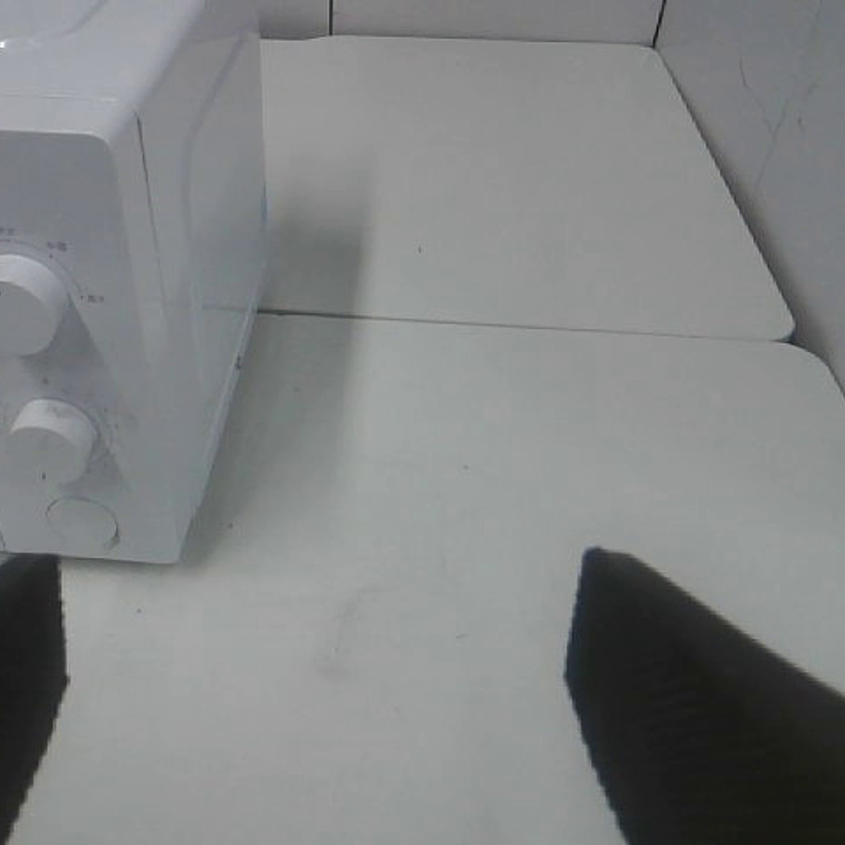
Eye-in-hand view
Q1. Move the jaws to point at the microwave at (7,192): how far each way? In cm, please.
A1. left 10.8 cm and up 2.4 cm

Q2. What side-to-side motion aligns the claw with the round button at (16,298)? In cm, please.
A2. left 10.9 cm

